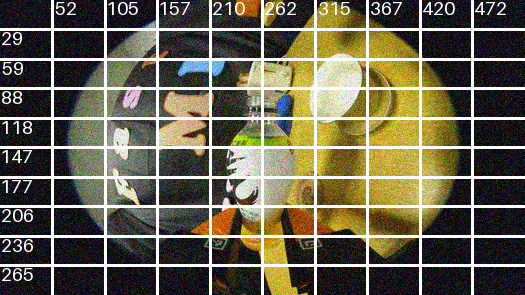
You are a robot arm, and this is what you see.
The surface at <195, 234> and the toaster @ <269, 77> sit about 493 millimeters from each other.
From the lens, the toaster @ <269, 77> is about 397 millimeters away.
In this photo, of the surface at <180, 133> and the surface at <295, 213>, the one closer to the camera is the surface at <295, 213>.
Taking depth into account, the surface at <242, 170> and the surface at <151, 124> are 763 millimeters apart.
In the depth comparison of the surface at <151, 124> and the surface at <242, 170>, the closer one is the surface at <242, 170>.
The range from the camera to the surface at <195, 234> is 67 millimeters.
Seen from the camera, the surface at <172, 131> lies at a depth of 561 millimeters.
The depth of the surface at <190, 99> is 562 millimeters.
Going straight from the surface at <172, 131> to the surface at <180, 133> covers 55 millimeters.
